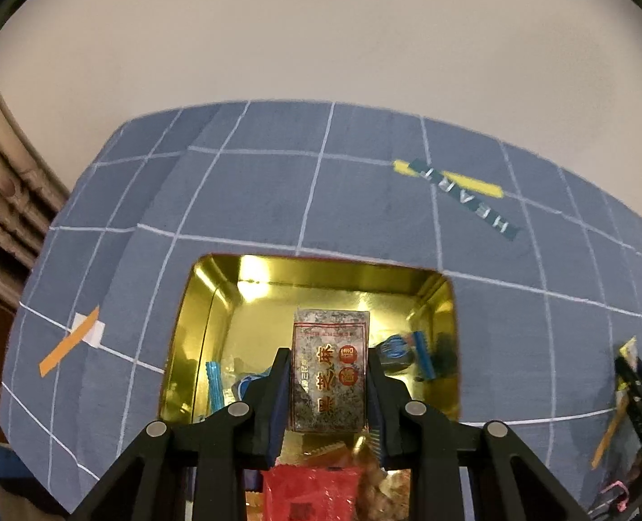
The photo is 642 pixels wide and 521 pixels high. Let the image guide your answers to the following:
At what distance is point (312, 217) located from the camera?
0.256m

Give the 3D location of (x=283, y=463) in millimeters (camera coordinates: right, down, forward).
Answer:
(-26, 135, 148)

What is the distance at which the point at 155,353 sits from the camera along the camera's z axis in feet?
0.637

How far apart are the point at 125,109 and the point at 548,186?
0.727 m

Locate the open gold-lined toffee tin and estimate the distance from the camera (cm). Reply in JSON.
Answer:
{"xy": [203, 304], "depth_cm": 19.1}

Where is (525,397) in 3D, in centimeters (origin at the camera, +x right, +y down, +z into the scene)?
(17.5, 11.2, 16.7)

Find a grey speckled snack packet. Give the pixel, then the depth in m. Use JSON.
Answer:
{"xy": [329, 371], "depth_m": 0.103}

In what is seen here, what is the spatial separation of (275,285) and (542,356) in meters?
0.250

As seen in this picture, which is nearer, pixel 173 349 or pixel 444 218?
pixel 173 349

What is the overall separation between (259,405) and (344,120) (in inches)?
13.66

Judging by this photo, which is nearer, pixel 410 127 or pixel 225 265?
pixel 225 265

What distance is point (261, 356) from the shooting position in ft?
0.635

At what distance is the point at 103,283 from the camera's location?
0.746 ft

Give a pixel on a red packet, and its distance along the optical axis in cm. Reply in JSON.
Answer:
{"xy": [309, 506], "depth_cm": 10.7}

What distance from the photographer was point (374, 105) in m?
0.348

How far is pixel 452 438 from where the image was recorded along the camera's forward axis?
0.182 feet

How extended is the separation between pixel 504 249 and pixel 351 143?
20.8 cm

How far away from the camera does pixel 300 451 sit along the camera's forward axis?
0.155m

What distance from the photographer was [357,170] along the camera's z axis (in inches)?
11.24

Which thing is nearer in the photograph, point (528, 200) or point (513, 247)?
point (513, 247)
